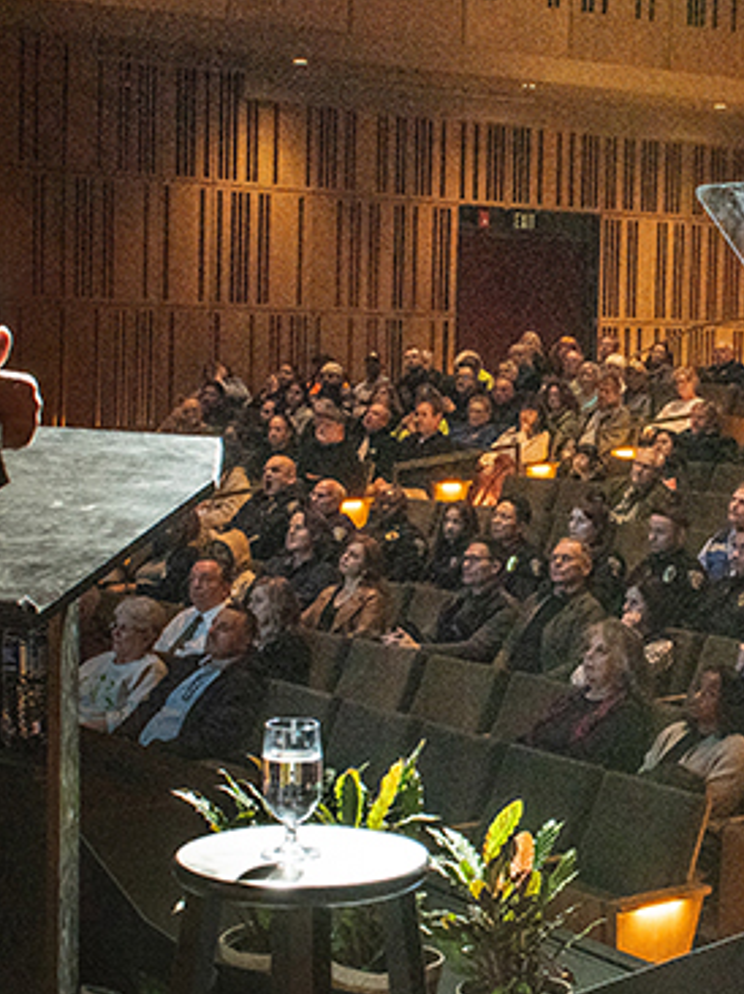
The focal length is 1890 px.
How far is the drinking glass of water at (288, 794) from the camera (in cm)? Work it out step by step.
Edges: (289, 716), (289, 873)
Physical span ≈ 13.0 cm
Span in the image = 873 − 716 = 157 px
Distance = focal length × physical span / span in the image = 1890 × 13.0 / 157 = 156.5 cm
